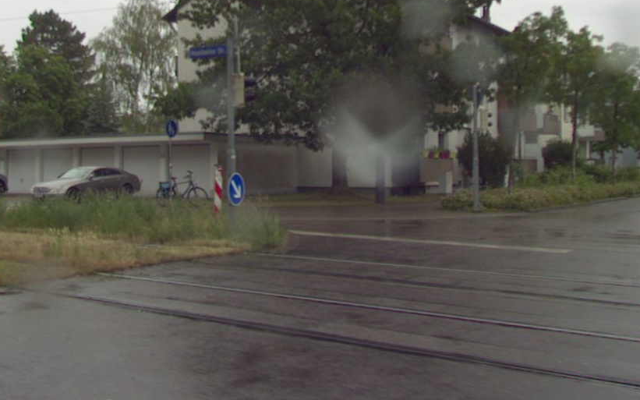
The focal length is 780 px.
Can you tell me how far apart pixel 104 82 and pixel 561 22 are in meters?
35.2

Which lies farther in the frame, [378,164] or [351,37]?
[378,164]

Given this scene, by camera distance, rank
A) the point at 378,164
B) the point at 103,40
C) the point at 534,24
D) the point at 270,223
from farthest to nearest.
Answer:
the point at 103,40, the point at 378,164, the point at 534,24, the point at 270,223

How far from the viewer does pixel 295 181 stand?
35.5 meters

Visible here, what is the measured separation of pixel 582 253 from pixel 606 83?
23815mm

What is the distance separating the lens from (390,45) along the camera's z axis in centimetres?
2727

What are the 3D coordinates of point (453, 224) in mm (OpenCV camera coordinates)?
(4226, 737, 25570)

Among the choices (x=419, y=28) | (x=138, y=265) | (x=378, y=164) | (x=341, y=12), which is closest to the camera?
(x=138, y=265)

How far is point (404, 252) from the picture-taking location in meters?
12.8

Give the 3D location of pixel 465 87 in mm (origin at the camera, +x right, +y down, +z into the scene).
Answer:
(4853, -3682, 26542)

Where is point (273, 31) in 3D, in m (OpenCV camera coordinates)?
(-1.53, -5.38, 25.29)

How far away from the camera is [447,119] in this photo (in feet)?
104

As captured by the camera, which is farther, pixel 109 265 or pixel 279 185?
pixel 279 185

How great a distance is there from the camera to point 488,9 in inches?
1093

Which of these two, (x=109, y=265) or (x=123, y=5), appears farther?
(x=123, y=5)

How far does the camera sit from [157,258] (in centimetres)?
1171

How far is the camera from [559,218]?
1104 inches

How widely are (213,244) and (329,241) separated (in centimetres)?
205

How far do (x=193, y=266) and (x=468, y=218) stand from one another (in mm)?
12856

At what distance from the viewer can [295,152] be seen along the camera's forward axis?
3549 cm

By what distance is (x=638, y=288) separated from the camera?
9.50 metres

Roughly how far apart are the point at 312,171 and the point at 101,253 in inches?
894

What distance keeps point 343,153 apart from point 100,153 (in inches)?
477
